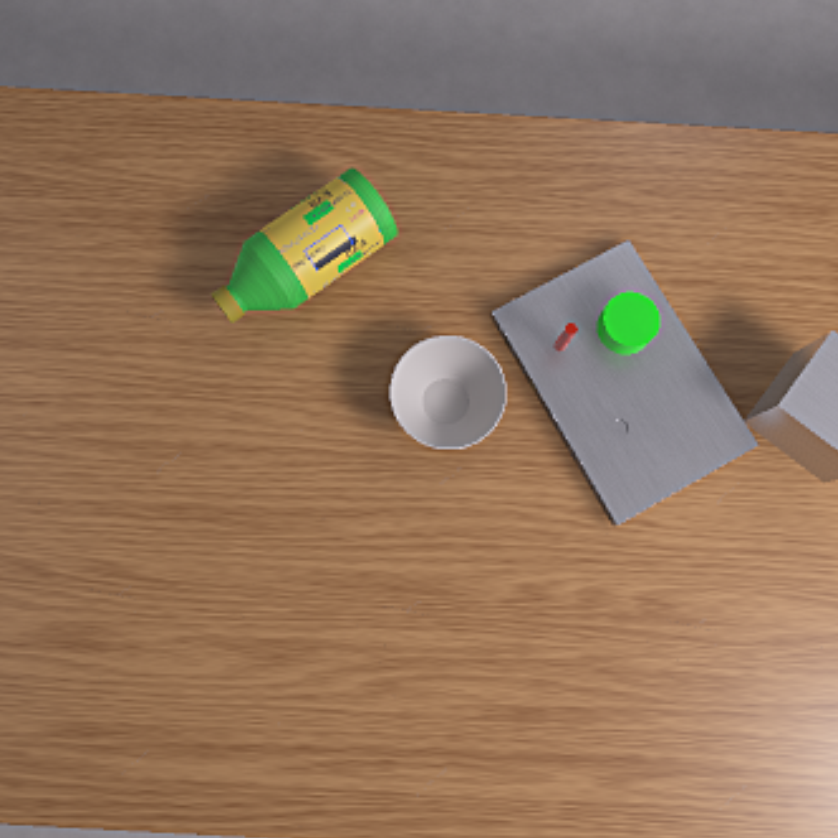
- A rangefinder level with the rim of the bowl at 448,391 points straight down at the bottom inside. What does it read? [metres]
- about 0.040 m
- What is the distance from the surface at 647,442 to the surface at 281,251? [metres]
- about 0.341 m
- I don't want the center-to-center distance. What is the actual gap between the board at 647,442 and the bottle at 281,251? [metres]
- about 0.104 m
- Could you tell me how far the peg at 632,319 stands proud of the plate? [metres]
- about 0.027 m
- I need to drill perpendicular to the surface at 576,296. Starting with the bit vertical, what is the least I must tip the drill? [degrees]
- about 0 deg
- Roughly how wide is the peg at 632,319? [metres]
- about 0.047 m
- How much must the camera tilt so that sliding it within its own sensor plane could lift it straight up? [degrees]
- about 80 deg
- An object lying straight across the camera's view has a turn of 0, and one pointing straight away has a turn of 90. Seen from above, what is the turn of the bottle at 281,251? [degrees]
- about 38 deg
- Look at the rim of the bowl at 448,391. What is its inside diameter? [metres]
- about 0.092 m
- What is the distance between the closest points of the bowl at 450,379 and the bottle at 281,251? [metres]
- about 0.089 m
